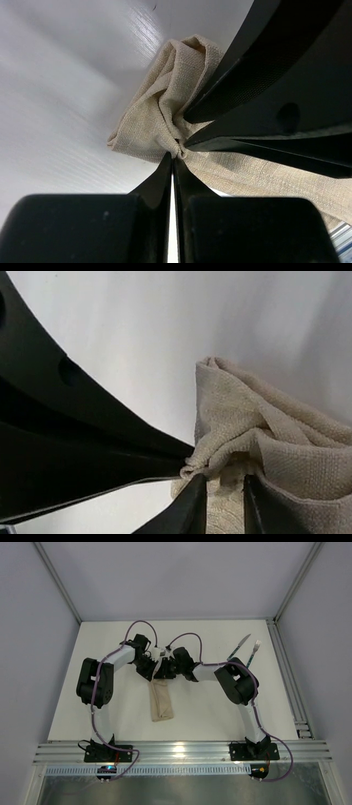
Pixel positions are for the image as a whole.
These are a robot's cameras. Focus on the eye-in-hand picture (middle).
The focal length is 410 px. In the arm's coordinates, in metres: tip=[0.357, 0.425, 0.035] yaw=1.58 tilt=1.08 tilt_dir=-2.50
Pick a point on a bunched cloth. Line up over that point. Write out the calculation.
Bunched cloth: pixel (313, 463)
Going straight down, the gripper lands at: (228, 485)
Error right in the picture ≈ 0.040 m
Error up in the picture ≈ 0.013 m
Picture right, in the arm's axes = (cos(yaw), sin(yaw)) = (cos(1.58), sin(1.58)) = (-0.009, 1.000)
Picture up, in the arm's axes = (-sin(yaw), cos(yaw)) = (-1.000, -0.009)
Move = error right * picture right + error up * picture up = 0.040 * (-0.009, 1.000) + 0.013 * (-1.000, -0.009) = (-0.013, 0.040) m
New position = tip + move = (0.357, 0.425) + (-0.013, 0.040) = (0.344, 0.465) m
Distance to move = sqrt((-0.013)^2 + 0.040^2) = 0.042 m
Lined up before the move (within 0.02 m)? 0.042 >= 0.02, so no
